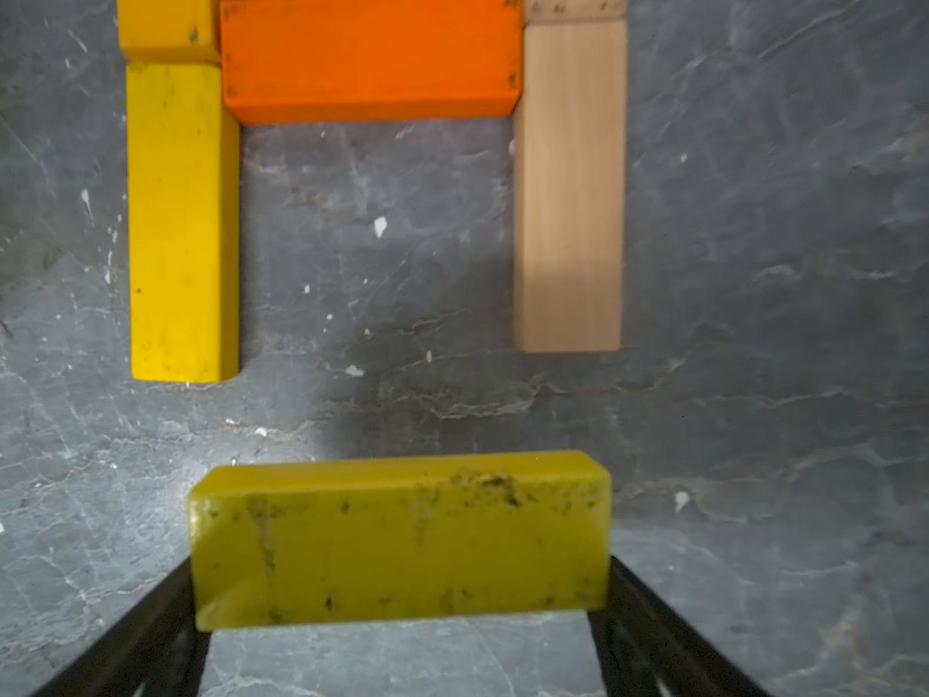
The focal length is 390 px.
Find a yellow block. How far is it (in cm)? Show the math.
Location: (355, 541)
Endpoints: (192, 549), (609, 526)
Size in the image = sqrt((609 - 192)^2 + (549 - 526)^2) = 418 px
Physical size: about 7.9 cm
Depth = focal length * physical size / size in the image = 390 * 7.9 / 418 = 7.4 cm
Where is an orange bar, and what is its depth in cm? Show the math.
Location: (317, 59)
Endpoints: (222, 62), (521, 62)
Size in the image = 521 - 222 = 299 px
Physical size: about 9.0 cm
Depth = focal length * physical size / size in the image = 390 * 9.0 / 299 = 11.7 cm
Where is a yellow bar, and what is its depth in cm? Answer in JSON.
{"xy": [181, 124], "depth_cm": 12.1}
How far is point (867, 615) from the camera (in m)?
0.14
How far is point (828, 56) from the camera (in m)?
0.12
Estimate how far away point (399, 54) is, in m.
0.12
